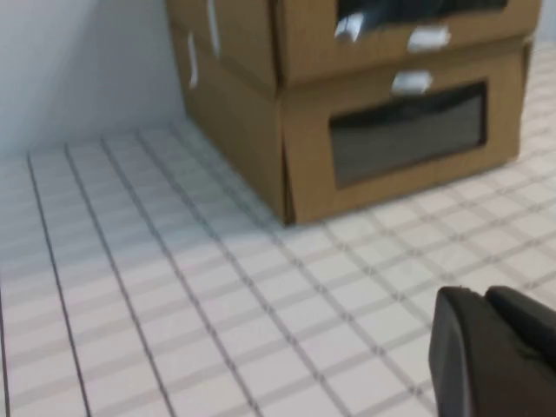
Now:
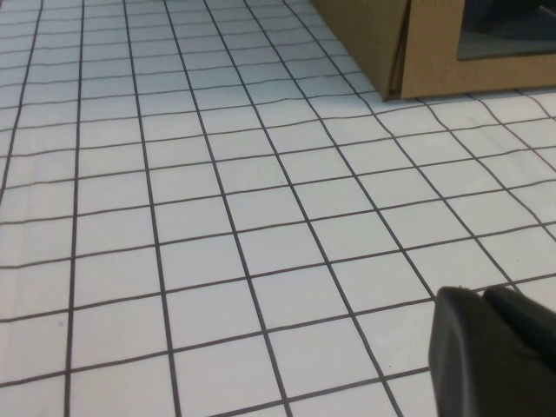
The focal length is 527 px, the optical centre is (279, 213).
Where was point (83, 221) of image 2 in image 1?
[19, 416]
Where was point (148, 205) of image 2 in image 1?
[80, 385]
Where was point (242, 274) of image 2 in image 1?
out of view
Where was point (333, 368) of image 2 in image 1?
out of view
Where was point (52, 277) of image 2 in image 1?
out of view
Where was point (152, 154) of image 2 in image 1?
[77, 328]
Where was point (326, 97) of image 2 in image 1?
[233, 234]
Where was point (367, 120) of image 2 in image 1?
[273, 250]
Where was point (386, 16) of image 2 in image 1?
[270, 159]
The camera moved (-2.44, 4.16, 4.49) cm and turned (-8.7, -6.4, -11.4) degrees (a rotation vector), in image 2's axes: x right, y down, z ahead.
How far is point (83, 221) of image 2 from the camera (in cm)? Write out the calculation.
Same point in image 1: (19, 416)
Lens distortion: small
Corrected for the turn = (19, 416) rotated by (8.7, 6.4, 11.4) degrees = (72, 277)
Disparity in y = 277 - 221 = 56 px
Pixels from centre = 277 - 213 = 64 px
Depth = (focal length * move down - pixels from centre * move ahead) / disparity = (527 * 4.16 - 64 * 4.49) / 56 = (2192.32 - 287.36) / 56 = 1904.96 / 56 = 34.0 cm
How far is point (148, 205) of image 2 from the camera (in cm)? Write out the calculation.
Same point in image 1: (80, 385)
Lens distortion: small
Corrected for the turn = (80, 385) rotated by (8.7, 6.4, 11.4) degrees = (129, 262)
Disparity in y = 262 - 205 = 57 px
Pixels from centre = 262 - 213 = 49 px
Depth = (focal length * move down - pixels from centre * move ahead) / disparity = (527 * 4.16 - 49 * 4.49) / 57 = (2192.32 - 220.01) / 57 = 1972.31 / 57 = 34.6 cm
